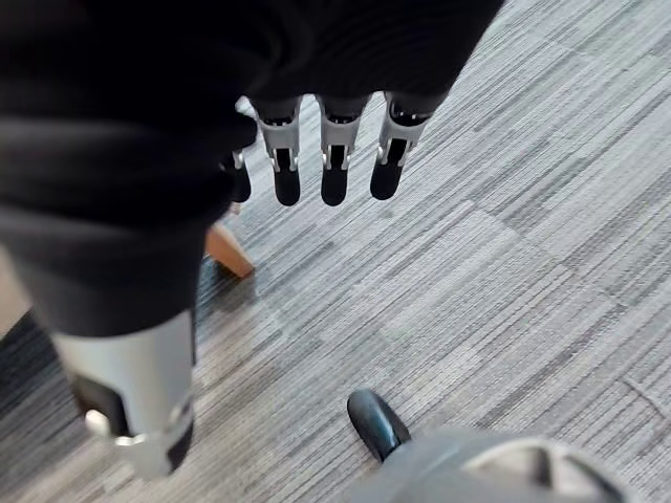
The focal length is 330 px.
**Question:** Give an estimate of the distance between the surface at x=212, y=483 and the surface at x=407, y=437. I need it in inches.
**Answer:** 13.7 in

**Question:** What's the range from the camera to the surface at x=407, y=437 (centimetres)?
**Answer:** 50.9 cm

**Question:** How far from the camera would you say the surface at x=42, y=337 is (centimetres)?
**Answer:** 80.2 cm

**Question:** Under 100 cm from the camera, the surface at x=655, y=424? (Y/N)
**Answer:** Y

